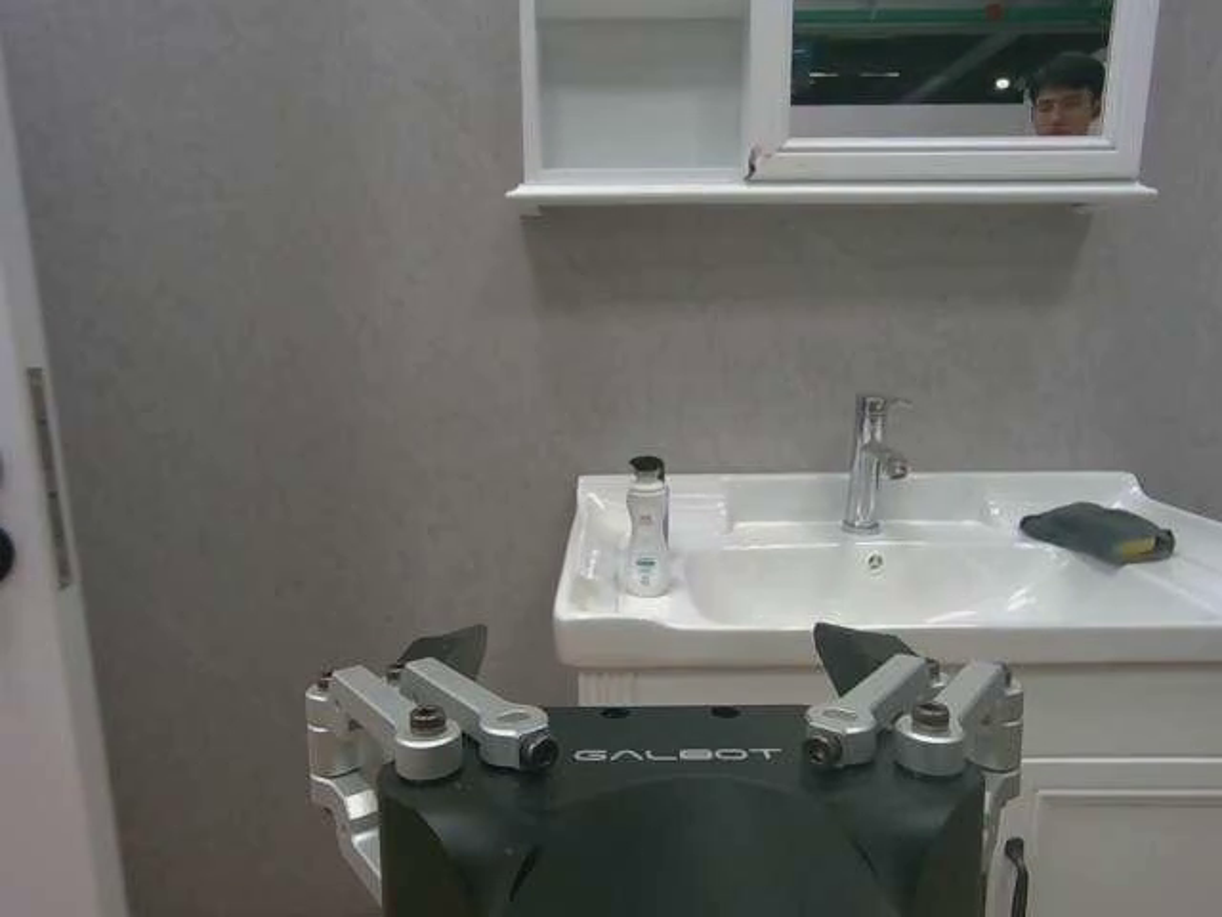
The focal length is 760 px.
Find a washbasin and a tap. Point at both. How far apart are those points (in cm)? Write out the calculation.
Washbasin: pixel (770, 564), depth ≈ 91.4 cm
Tap: pixel (875, 459), depth ≈ 93.7 cm
Offset in the image plane ≈ 18.6 cm
Depth offset = 93.7 - 91.4 = 2.3 cm
Straight-line distance = sqrt(offset in the image plane^2 + depth offset^2) = sqrt(18.6^2 + 2.3^2) = 18.7 cm
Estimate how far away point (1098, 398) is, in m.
1.002
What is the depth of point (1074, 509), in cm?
92.2
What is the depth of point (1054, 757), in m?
0.634
